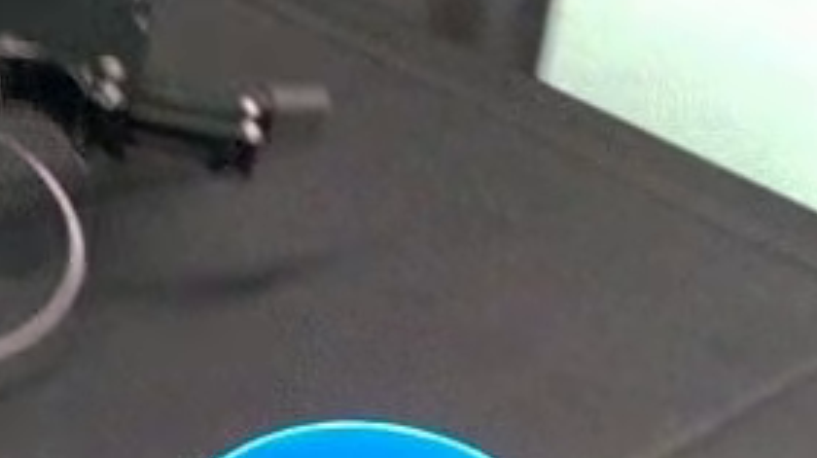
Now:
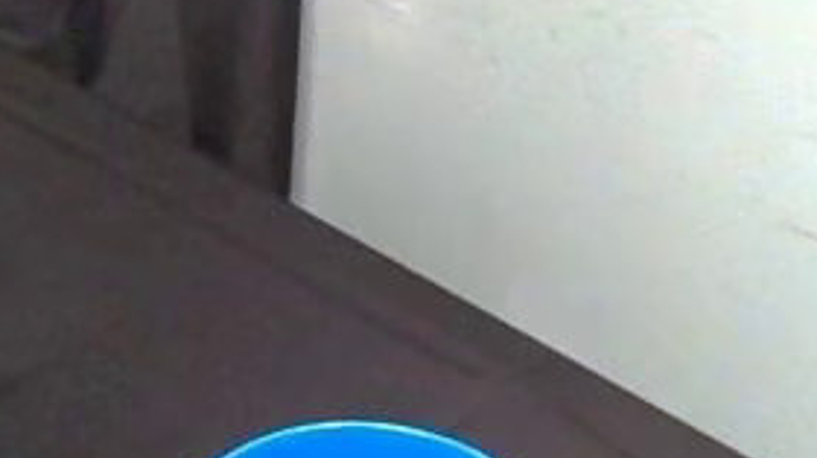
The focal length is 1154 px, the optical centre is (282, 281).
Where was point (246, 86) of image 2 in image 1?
[493, 18]
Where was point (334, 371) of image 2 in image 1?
[693, 279]
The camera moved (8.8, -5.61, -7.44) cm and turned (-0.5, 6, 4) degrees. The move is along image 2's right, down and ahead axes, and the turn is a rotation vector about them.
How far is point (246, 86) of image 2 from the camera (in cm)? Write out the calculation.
Same point in image 1: (493, 18)
Lens distortion: small
With the camera's turn undone = (493, 18) rotated by (0.5, -6, -4) degrees = (352, 1)
Disparity in x = 352 - 246 = 106 px
Pixels from centre = 352 - 282 = 70 px
Depth = (focal length × move right - pixels from centre × move ahead) / disparity = (1154 × 8.8 - 70 × (-7.44)) / 106 = (10155.2 - (-520.8)) / 106 = 10676 / 106 = 100.7 cm
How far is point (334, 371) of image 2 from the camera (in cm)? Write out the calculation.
Same point in image 1: (693, 279)
Lens distortion: small
With the camera's turn undone = (693, 279) rotated by (0.5, -6, -4) degrees = (560, 245)
Disparity in x = 560 - 334 = 226 px
Pixels from centre = 560 - 282 = 278 px
Depth = (focal length × move right - pixels from centre × move ahead) / disparity = (1154 × 8.8 - 278 × (-7.44)) / 226 = (10155.2 - (-2068.32)) / 226 = 12223.52 / 226 = 54.1 cm
